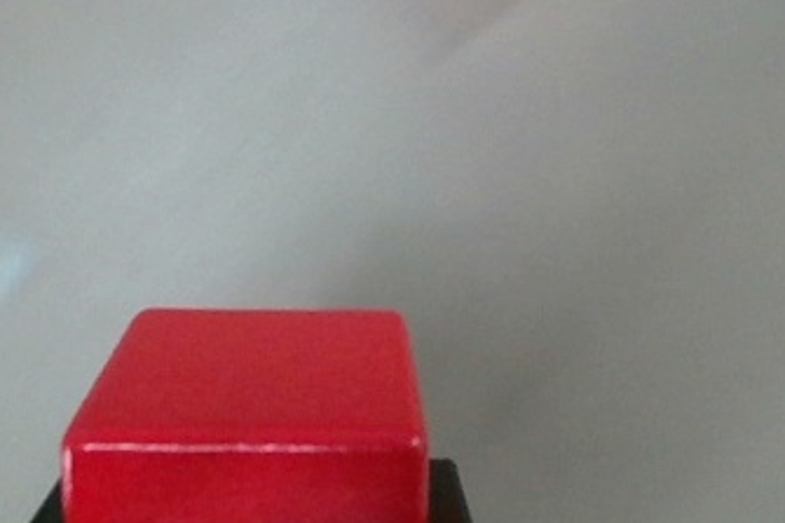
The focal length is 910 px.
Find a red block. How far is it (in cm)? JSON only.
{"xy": [244, 446], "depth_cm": 12.0}
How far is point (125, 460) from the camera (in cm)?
12.1
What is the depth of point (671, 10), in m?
0.355
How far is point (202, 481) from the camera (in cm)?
12.0
